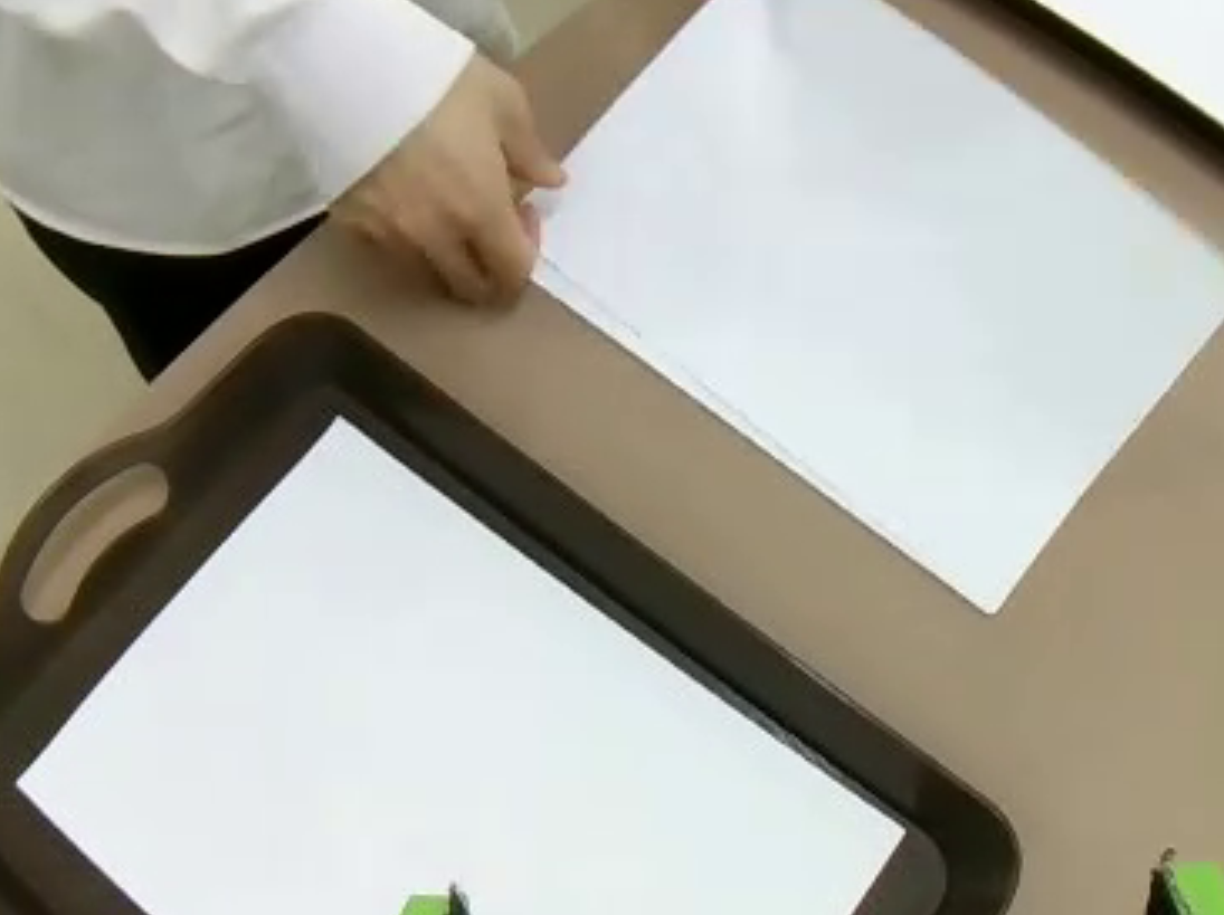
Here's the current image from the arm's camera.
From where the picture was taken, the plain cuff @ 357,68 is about 0.436 meters away.
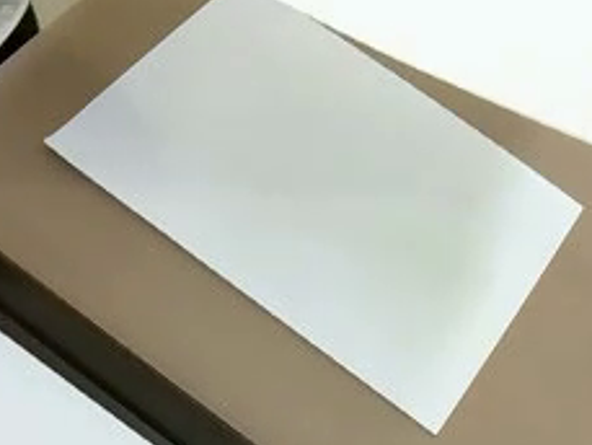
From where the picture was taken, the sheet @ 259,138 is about 0.587 meters away.
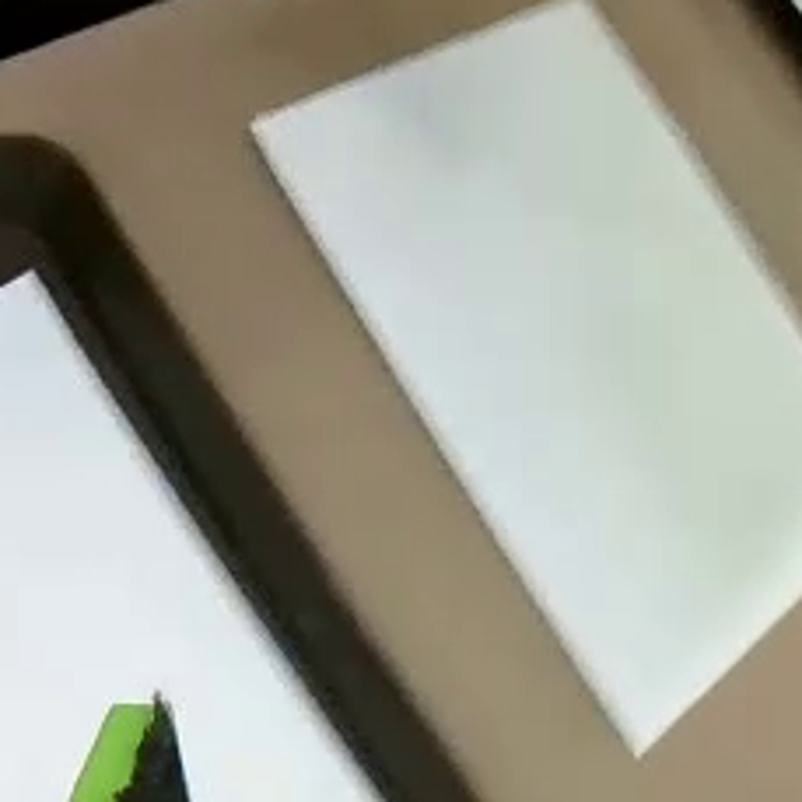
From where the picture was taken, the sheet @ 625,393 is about 0.543 meters away.
